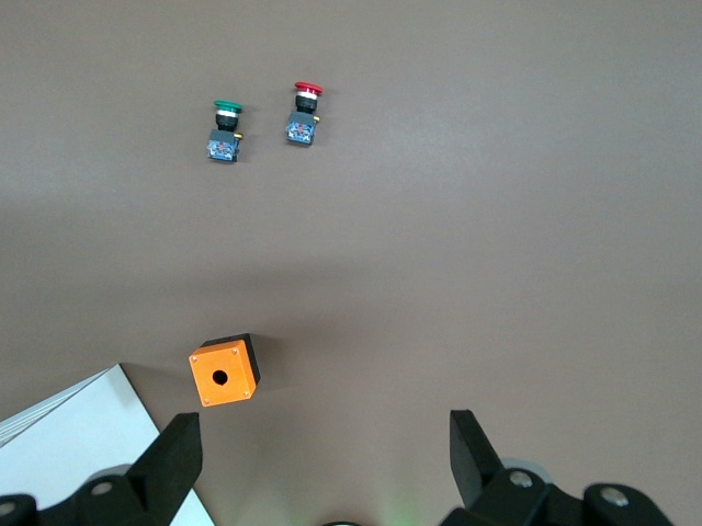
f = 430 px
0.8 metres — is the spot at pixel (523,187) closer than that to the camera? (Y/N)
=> Y
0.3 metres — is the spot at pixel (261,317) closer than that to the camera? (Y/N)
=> N
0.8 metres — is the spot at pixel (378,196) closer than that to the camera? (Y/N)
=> Y
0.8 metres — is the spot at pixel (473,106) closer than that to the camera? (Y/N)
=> Y
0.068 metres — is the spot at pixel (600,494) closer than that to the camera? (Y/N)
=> N
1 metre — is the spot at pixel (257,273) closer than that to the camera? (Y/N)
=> Y
